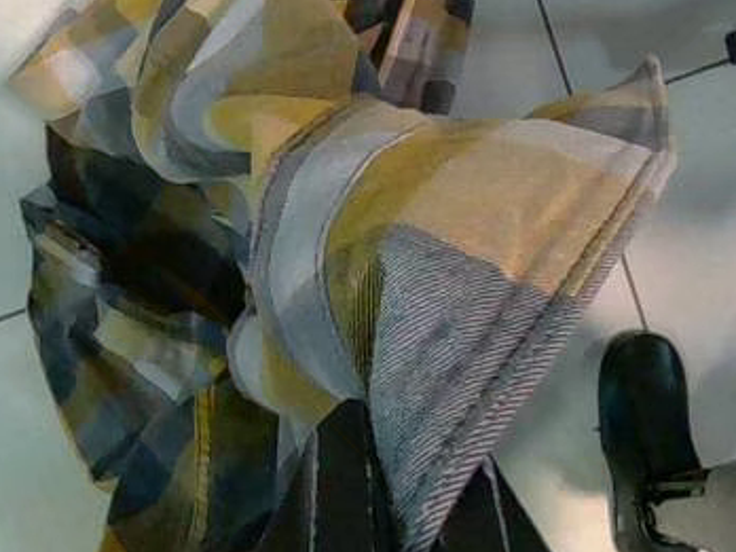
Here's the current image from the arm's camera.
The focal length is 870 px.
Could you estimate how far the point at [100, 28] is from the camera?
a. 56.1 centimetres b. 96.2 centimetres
a. 56.1 centimetres
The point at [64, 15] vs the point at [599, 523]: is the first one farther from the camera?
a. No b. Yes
a. No
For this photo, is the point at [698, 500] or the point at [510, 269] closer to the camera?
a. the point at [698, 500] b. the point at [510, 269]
b. the point at [510, 269]
